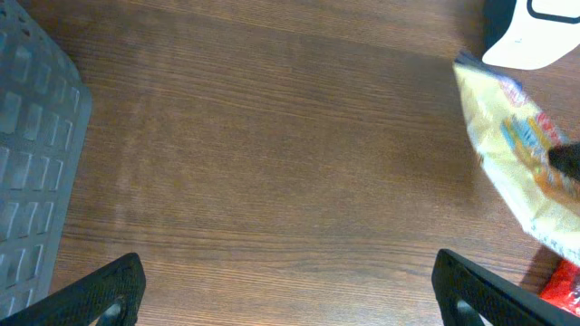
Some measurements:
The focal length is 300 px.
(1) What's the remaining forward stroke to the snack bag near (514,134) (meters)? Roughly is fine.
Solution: 0.17 meters or so.
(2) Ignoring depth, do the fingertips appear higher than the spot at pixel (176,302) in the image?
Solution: Yes.
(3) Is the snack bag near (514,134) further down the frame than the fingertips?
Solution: No.
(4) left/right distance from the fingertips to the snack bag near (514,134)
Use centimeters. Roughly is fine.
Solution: Something like 19 centimeters to the right.
